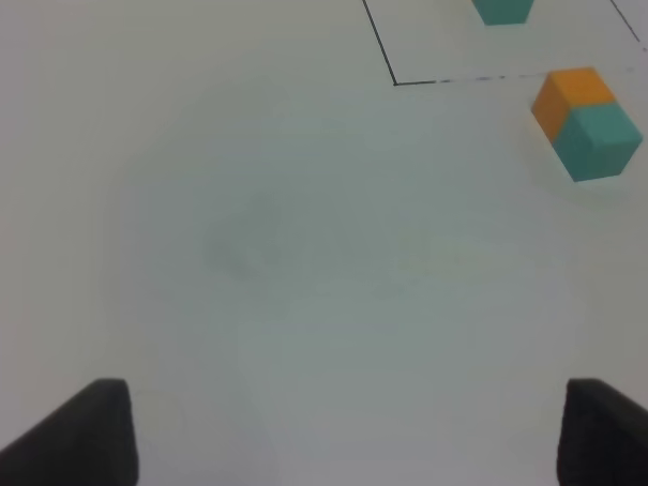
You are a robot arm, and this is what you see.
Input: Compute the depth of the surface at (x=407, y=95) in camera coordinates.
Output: Approx. 52.5 cm
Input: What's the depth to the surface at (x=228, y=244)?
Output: Approx. 42.3 cm
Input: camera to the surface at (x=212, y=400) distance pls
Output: Approx. 35.9 cm
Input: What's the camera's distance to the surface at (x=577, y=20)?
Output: Approx. 60.5 cm
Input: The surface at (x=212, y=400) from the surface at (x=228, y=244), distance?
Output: Approx. 10.7 cm
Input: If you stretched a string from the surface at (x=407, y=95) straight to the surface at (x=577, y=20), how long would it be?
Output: Approx. 20.6 cm
